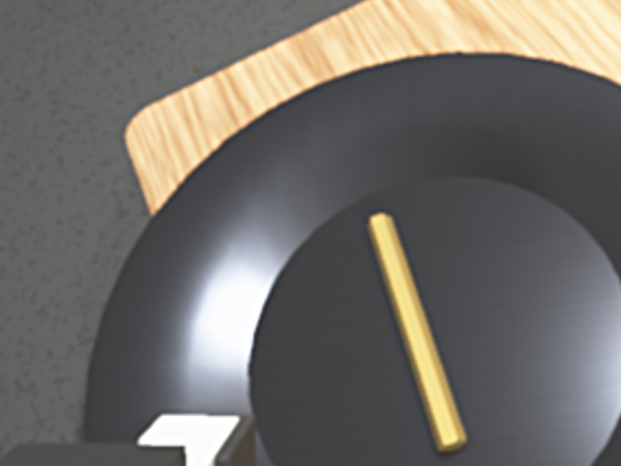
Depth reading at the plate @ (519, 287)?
around 251 mm
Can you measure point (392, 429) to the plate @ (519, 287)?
around 59 mm
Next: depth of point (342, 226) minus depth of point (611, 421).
around 62 mm
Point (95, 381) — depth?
around 264 mm
